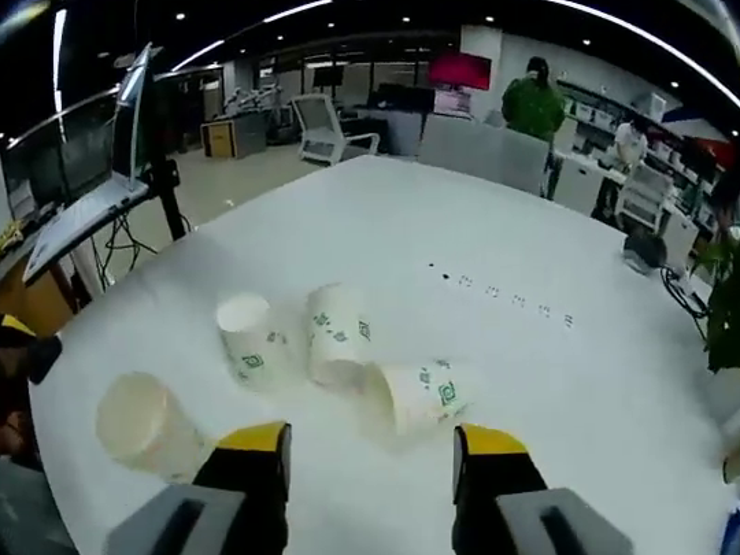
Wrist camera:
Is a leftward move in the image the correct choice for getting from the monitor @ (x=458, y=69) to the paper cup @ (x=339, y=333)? yes
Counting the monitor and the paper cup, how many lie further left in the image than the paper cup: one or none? none
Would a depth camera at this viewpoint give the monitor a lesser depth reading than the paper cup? no
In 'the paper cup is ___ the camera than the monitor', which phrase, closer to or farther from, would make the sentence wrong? farther from
